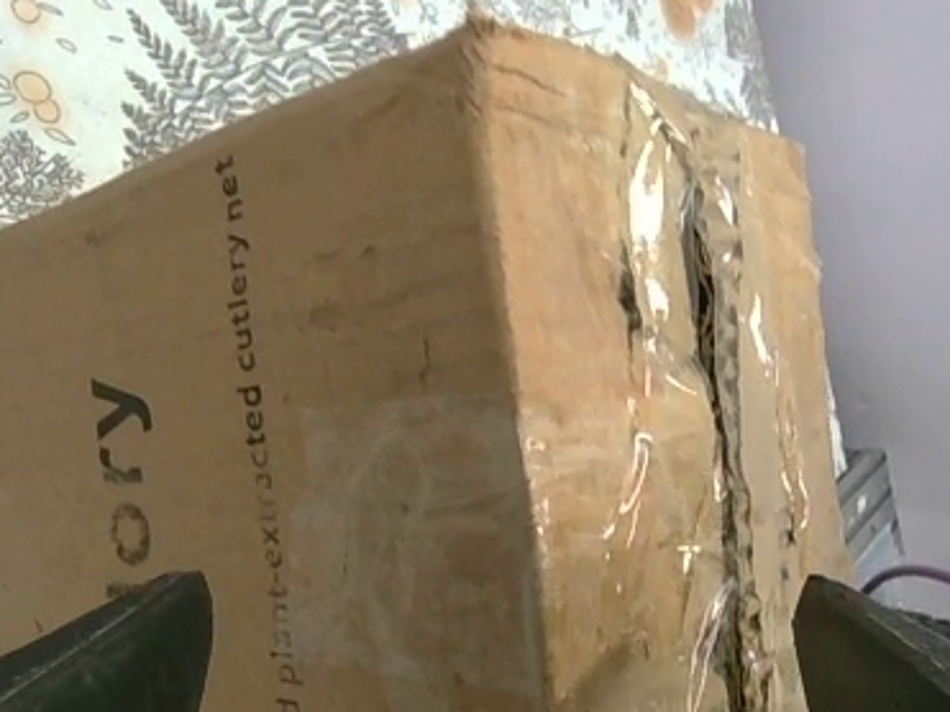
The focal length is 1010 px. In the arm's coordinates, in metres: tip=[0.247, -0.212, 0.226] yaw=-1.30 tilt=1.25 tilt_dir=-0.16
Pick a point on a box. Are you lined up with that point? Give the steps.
Box: at (439, 359)
Spot straight below the gripper: (503, 599)
Gap right in the image ≈ -0.014 m
Gap up in the image ≈ 0.033 m
Image right, in the arm's axes = (cos(yaw), sin(yaw)) = (cos(-1.30), sin(-1.30)) = (0.267, -0.964)
Image up, in the arm's axes = (-sin(yaw), cos(yaw)) = (0.964, 0.267)
Move = gap right · image right + gap up · image up = -0.014 · (0.267, -0.964) + 0.033 · (0.964, 0.267) = (0.028, 0.022) m
Target = tip + move = (0.247, -0.212) + (0.028, 0.022) = (0.275, -0.190) m
Distance to move = √(0.028² + 0.022²) = 0.036 m
Lined up (within 0.02 m)? 0.036 ≥ 0.02, so no
